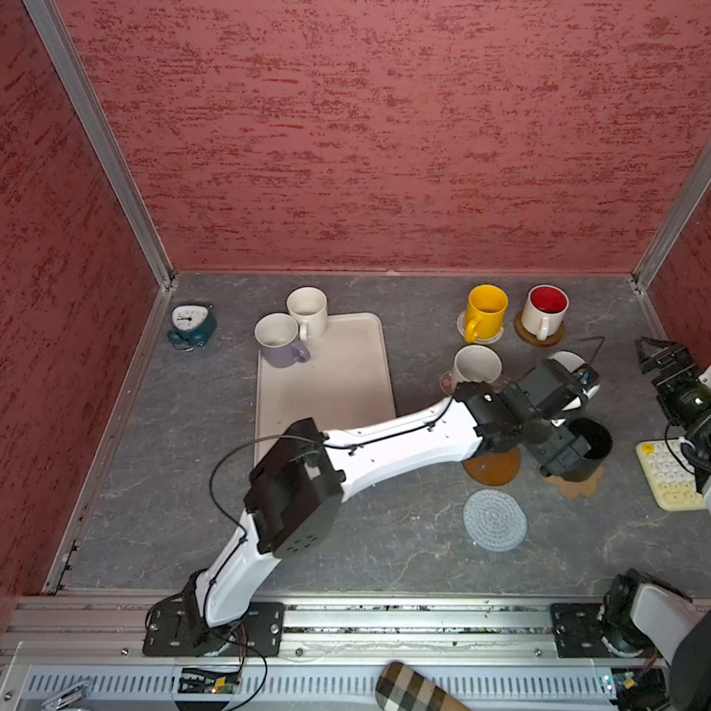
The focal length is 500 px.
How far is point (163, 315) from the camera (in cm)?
119.3
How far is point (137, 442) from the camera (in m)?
0.956
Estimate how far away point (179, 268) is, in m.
1.281
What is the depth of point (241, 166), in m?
1.038
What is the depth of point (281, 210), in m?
1.125
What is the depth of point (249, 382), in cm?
105.0
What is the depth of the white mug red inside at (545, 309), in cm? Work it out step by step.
Edges: (536, 335), (554, 283)
True span ≈ 12.3 cm
Span in the image = sqrt((554 - 536)^2 + (335 - 283)^2) = 55 px
Distance = focal length * true span / span in the image = 500 * 12.3 / 55 = 111.8 cm
